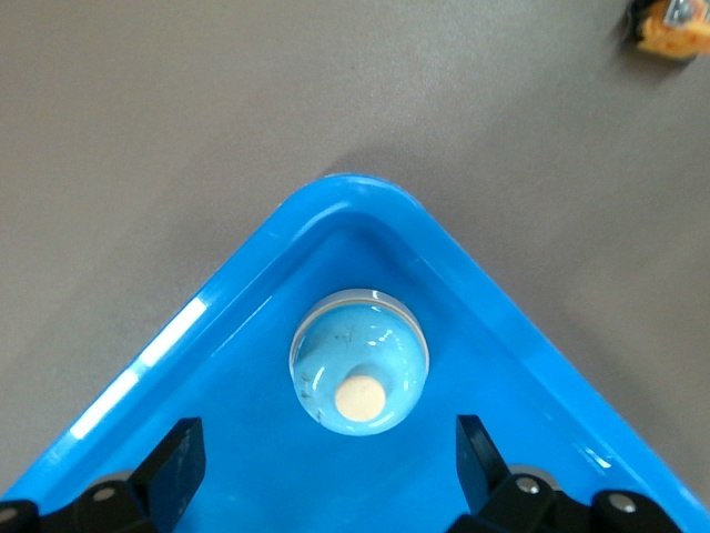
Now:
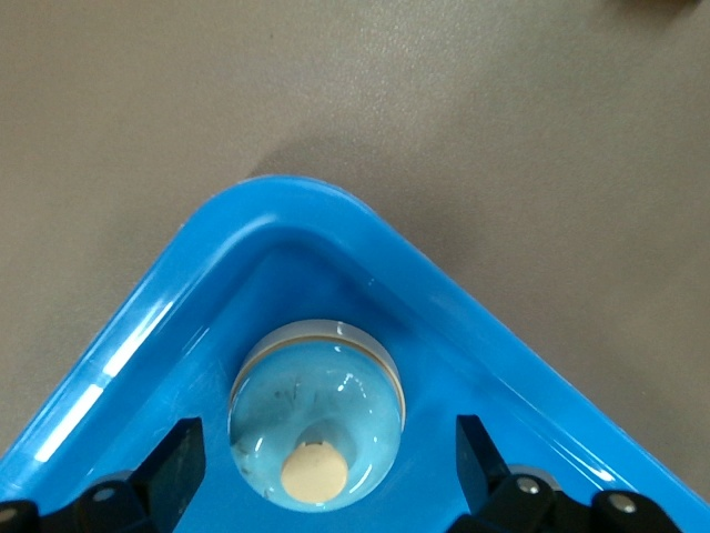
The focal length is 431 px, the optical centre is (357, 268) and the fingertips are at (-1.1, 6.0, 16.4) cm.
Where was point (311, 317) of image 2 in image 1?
[362, 286]
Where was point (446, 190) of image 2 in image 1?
[475, 196]
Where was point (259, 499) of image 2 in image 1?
[311, 421]
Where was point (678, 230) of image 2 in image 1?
[658, 243]
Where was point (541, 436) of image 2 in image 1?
[545, 412]
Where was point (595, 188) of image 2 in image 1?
[593, 204]
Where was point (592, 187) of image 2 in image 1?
[591, 203]
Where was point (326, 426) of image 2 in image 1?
[371, 364]
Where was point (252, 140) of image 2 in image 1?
[329, 146]
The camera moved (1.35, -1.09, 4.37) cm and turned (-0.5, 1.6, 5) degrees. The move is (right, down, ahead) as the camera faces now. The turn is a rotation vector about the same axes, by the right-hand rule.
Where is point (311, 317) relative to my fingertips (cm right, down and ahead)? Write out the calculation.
In image 1: (362, 286)
Lens distortion: small
Corrected for the turn = (362, 286) rotated by (0.5, -1.6, -5) degrees = (351, 282)
Disparity in x = 351 − 311 = 40 px
Pixels from centre = 351 − 357 = -6 px
Depth = (focal length × move right − pixels from centre × move ahead) / disparity = (431 × 1.35 − (-6) × 4.37) / 40 = (581.85 − (-26.22)) / 40 = 608.07 / 40 = 15.2 cm
Right of the camera = (x − centre x) × depth / focal length = (311 − 357) × 15.2 / 431 = -1.6 cm
Down from the camera = (y − centre y) × depth / focal length = (317 − 268) × 15.2 / 431 = 1.7 cm
From the fingertips = (right, down, depth) − fingertips = (-1.6, 1.7, 15.2) − (-1.1, 6.0, 16.4) = (-0.5, -4.3, -1.2) cm
Is that point where the fingertips would close? no
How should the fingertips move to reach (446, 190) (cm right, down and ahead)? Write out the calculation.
In image 1: (475, 196)
Lens distortion: small
Corrected for the turn = (475, 196) rotated by (0.5, -1.6, -5) degrees = (456, 183)
Disparity in x = 456 − 446 = 10 px
Pixels from centre = 456 − 357 = 99 px
Depth = (focal length × move right − pixels from centre × move ahead) / disparity = (431 × 1.35 − 99 × 4.37) / 10 = (581.85 − 432.63) / 10 = 149.22 / 10 = 14.9 cm
Right of the camera = (x − centre x) × depth / focal length = (446 − 357) × 14.9 / 431 = 3.1 cm
Down from the camera = (y − centre y) × depth / focal length = (190 − 268) × 14.9 / 431 = -2.7 cm
From the fingertips = (right, down, depth) − fingertips = (3.1, -2.7, 14.9) − (-1.1, 6.0, 16.4) = (4.2, -8.7, -1.5) cm
Is that point where the fingertips would close? no
